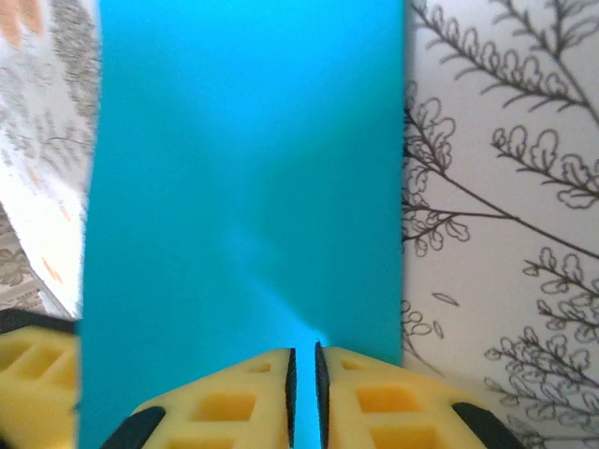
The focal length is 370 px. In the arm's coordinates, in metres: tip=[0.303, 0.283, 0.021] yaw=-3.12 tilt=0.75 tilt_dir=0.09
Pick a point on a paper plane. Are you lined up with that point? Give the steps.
Paper plane: at (244, 187)
Going straight down, the gripper lands at: (310, 359)
Gap right in the picture ≈ -0.023 m
Gap up in the picture ≈ 0.041 m
Picture right, in the arm's axes = (cos(yaw), sin(yaw)) = (cos(-3.12), sin(-3.12)) = (-1.000, -0.022)
Picture up, in the arm's axes = (-sin(yaw), cos(yaw)) = (0.022, -1.000)
Move = gap right × picture right + gap up × picture up = -0.023 × (-1.000, -0.022) + 0.041 × (0.022, -1.000) = (0.024, -0.040) m
Target = tip + move = (0.303, 0.283) + (0.024, -0.040) = (0.327, 0.243) m
Distance to move = √(0.024² + (-0.040)²) = 0.047 m
Lined up (within 0.02 m)? 0.047 ≥ 0.02, so no
